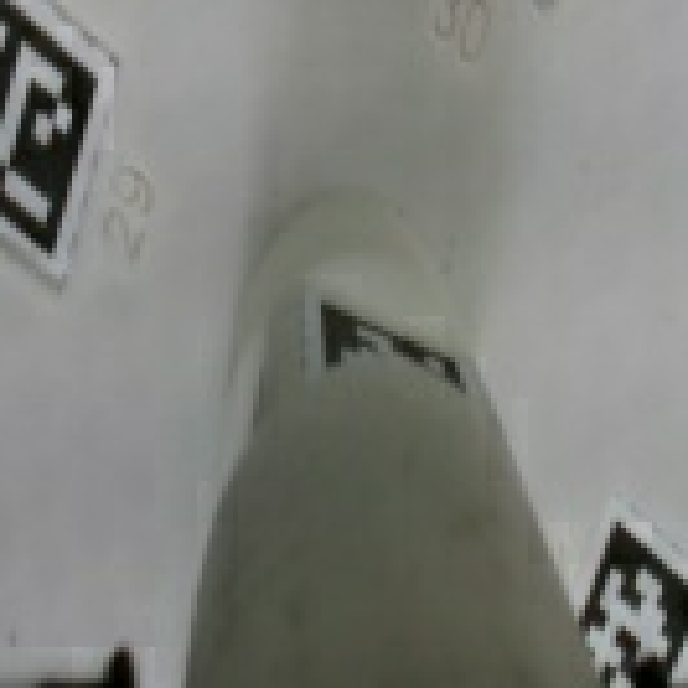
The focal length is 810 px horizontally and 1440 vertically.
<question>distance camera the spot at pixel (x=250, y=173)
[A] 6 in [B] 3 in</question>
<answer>A</answer>
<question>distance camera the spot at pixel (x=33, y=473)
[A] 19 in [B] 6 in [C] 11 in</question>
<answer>B</answer>
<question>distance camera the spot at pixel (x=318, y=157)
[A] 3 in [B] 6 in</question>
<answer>B</answer>
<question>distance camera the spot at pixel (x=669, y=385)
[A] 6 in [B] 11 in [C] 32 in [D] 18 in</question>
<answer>A</answer>
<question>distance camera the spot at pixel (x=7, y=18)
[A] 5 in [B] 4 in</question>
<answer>A</answer>
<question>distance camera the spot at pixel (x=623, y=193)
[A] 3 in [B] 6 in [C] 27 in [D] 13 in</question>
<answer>B</answer>
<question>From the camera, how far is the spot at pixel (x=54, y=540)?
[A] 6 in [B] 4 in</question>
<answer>A</answer>
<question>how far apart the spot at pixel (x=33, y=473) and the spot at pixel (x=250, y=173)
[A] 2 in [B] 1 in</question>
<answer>A</answer>
